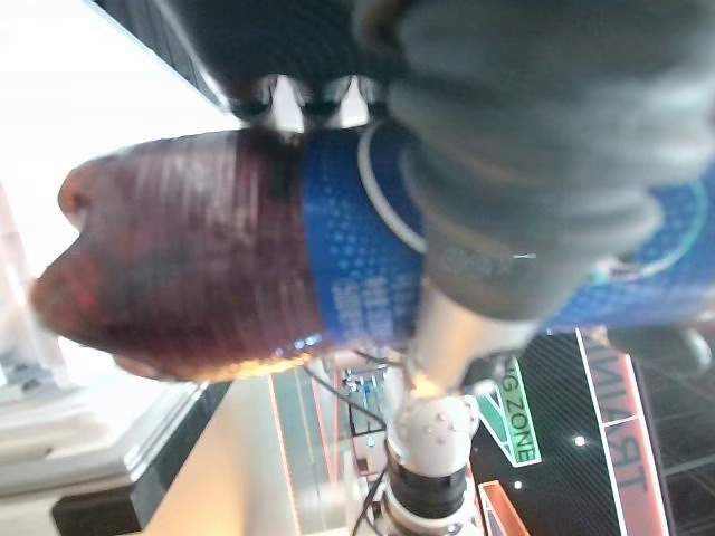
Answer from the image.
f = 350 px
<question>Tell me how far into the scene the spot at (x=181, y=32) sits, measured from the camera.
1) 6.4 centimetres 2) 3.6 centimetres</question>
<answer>1) 6.4 centimetres</answer>
